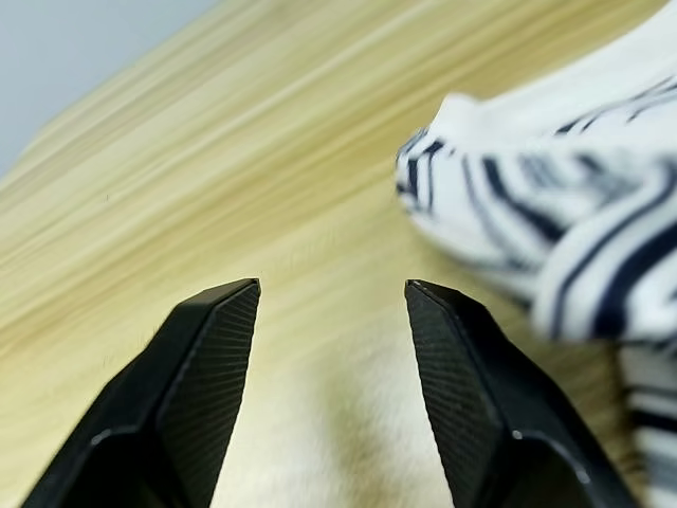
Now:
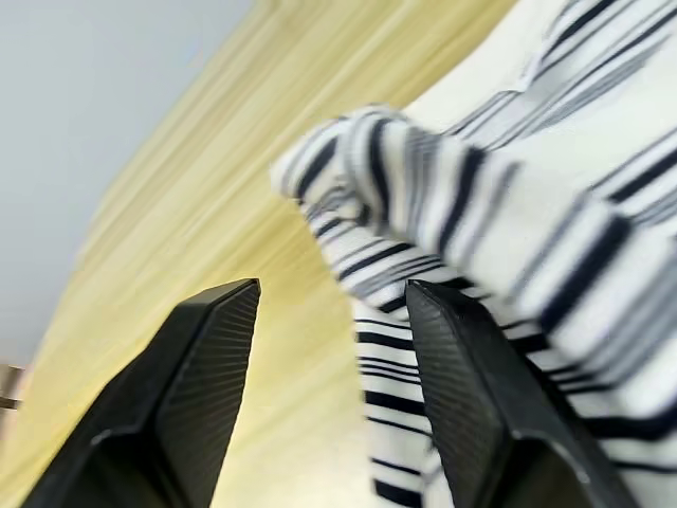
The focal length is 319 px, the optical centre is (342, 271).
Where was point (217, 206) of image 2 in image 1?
[178, 159]
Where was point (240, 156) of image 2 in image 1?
[211, 117]
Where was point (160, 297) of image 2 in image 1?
[96, 238]
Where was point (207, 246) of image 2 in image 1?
[162, 194]
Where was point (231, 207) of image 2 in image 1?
[194, 162]
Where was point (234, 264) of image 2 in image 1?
[191, 213]
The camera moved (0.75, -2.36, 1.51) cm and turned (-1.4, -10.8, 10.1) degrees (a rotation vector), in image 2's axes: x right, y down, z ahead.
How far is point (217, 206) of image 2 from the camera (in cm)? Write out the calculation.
Same point in image 1: (178, 159)
Lens distortion: small
Corrected for the turn = (178, 159) rotated by (1.4, 10.8, -10.1) degrees = (231, 183)
Shift in y = 183 - 206 = -23 px
Pixels from centre = 183 - 271 = -88 px
Depth = (focal length * move down - pixels from centre * move ahead) / shift = (319 * (-2.36) - (-88) * 1.51) / (-23) = (-752.84 - (-132.88)) / (-23) = -619.96 / (-23) = 27.0 cm
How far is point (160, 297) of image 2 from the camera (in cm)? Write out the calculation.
Same point in image 1: (96, 238)
Lens distortion: small
Corrected for the turn = (96, 238) rotated by (1.4, 10.8, -10.1) degrees = (178, 268)
Shift in y = 268 - 297 = -29 px
Pixels from centre = 268 - 271 = -3 px
Depth = (focal length * move down - pixels from centre * move ahead) / shift = (319 * (-2.36) - (-3) * 1.51) / (-29) = (-752.84 - (-4.53)) / (-29) = -748.31 / (-29) = 25.8 cm
